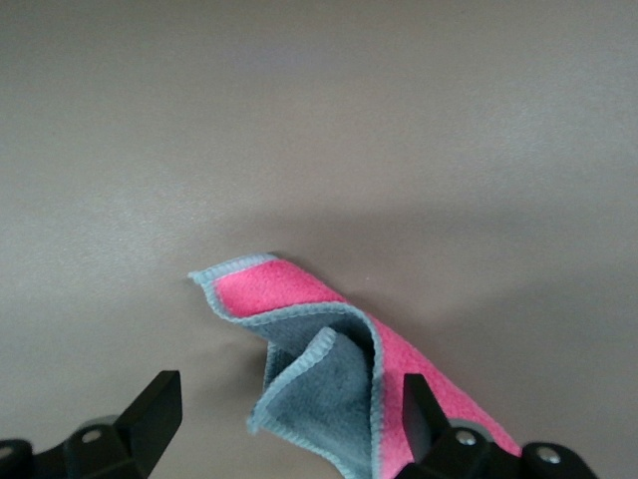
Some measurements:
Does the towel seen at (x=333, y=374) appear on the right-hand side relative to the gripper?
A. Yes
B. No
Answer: A.
